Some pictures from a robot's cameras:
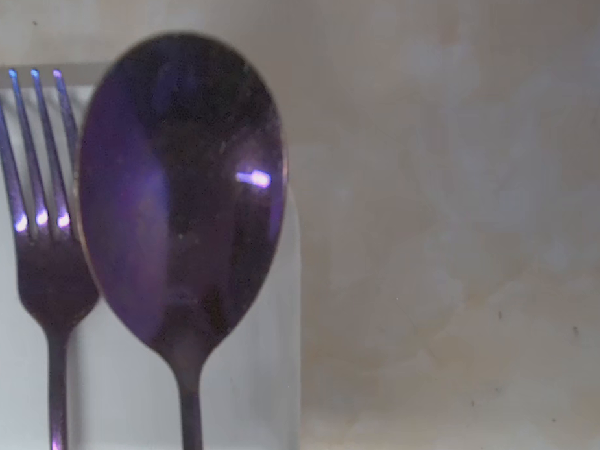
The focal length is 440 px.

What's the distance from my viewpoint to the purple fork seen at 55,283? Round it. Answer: 10 centimetres
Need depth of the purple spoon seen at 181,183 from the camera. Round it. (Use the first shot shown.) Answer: 8 centimetres
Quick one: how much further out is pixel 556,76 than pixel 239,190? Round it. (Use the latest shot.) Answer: 5 centimetres
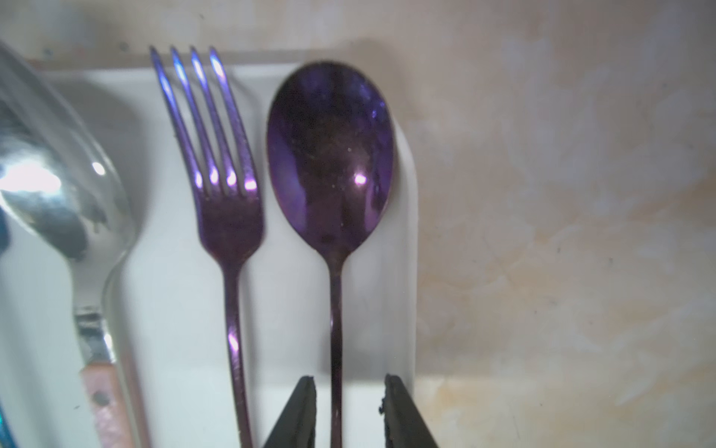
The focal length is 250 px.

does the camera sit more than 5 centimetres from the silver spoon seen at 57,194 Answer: yes
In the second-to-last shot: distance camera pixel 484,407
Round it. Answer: 13 centimetres
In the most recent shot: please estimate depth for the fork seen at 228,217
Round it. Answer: 8 centimetres
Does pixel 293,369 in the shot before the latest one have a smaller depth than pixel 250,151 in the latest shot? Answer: no
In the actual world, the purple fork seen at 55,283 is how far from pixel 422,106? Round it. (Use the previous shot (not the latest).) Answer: 10 centimetres
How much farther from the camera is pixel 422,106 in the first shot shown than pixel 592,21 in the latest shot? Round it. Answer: 5 centimetres
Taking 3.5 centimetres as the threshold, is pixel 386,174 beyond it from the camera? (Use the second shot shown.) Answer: yes
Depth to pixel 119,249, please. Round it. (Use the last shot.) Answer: 8 centimetres
